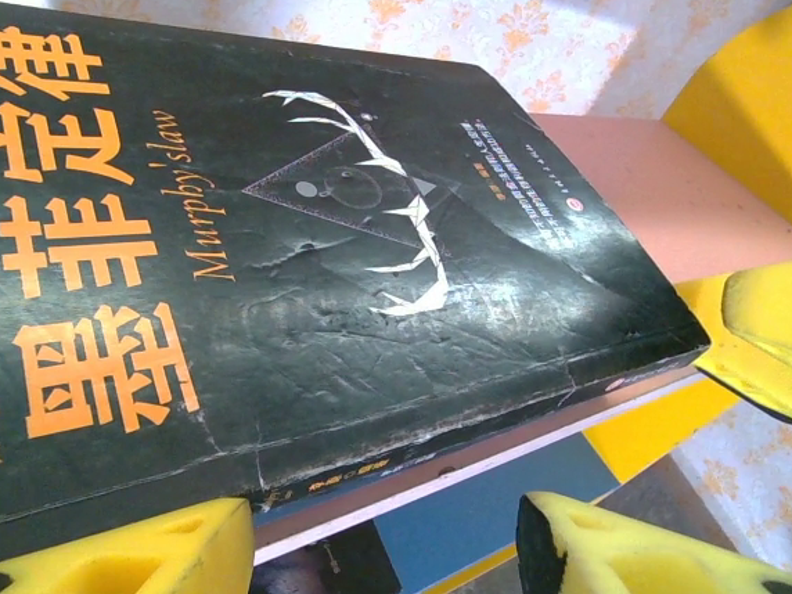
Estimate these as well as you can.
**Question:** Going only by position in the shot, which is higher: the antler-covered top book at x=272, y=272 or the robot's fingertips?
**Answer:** The antler-covered top book at x=272, y=272 is higher in the shot.

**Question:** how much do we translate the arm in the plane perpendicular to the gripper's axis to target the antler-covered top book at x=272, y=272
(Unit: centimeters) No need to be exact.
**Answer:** Approximately 2 cm to the left and 3 cm up.

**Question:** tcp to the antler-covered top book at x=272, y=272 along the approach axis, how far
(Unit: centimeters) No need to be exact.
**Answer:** It's 4 cm.

